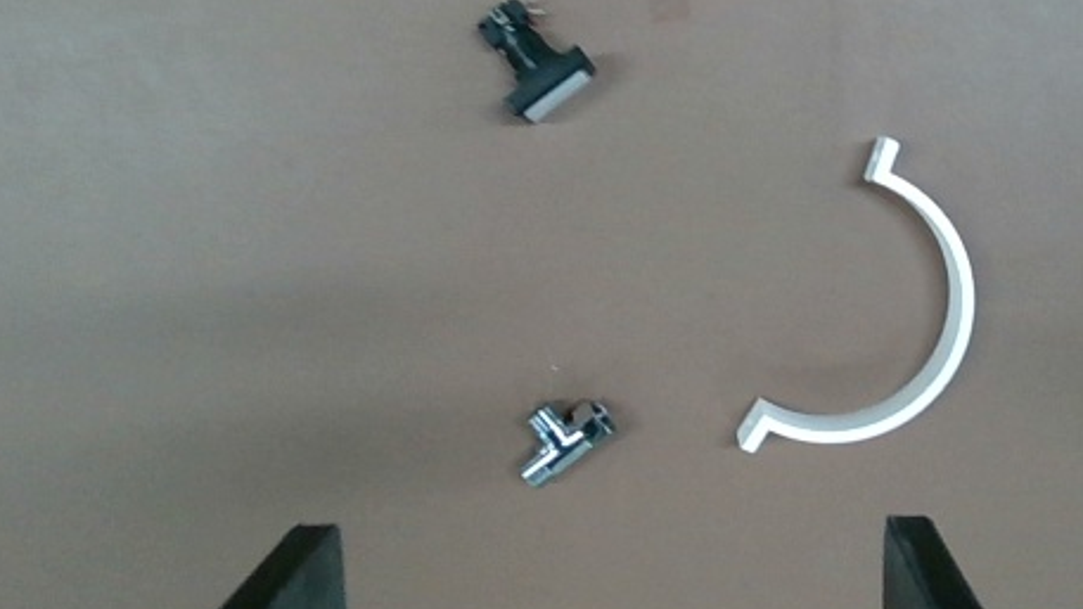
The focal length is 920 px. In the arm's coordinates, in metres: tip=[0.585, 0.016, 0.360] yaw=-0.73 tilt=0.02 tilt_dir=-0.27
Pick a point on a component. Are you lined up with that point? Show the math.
Component: at (550, 77)
Spot straight below the gripper: (648, 252)
Offset right in the picture: about -0.050 m
Offset up in the picture: about 0.100 m
Picture right, in the arm's axes = (cos(yaw), sin(yaw)) = (cos(-0.73), sin(-0.73)) = (0.745, -0.667)
Picture up, in the arm's axes = (-sin(yaw), cos(yaw)) = (0.667, 0.745)
Move = offset right * picture right + offset up * picture up = -0.050 * (0.745, -0.667) + 0.100 * (0.667, 0.745) = (0.029, 0.108) m
Goal = tip + move = (0.585, 0.016) + (0.029, 0.108) = (0.614, 0.124) m
Distance to move = sqrt(0.029^2 + 0.108^2) = 0.112 m
Lined up (within 0.02 m)? 0.112 >= 0.02, so no
